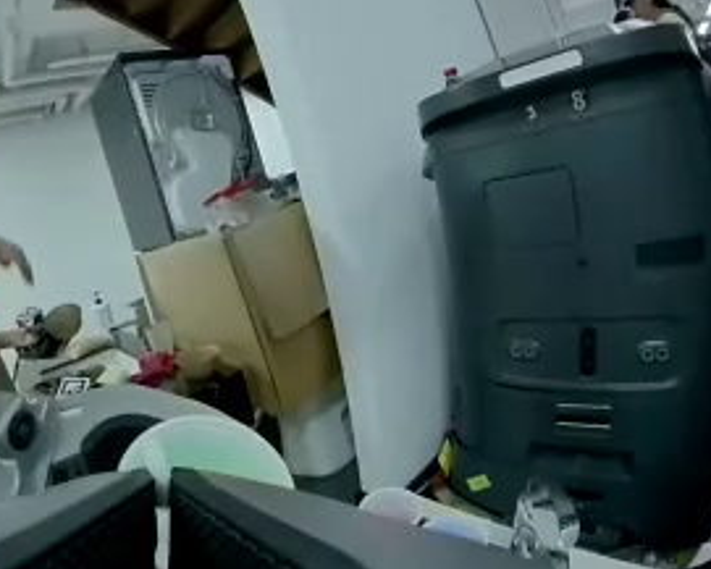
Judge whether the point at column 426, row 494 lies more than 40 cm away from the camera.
Yes
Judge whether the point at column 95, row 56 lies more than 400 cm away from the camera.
No
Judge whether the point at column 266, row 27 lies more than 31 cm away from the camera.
Yes
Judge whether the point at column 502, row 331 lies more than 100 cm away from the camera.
No
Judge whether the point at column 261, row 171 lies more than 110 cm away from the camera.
Yes
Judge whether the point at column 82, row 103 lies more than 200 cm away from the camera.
Yes
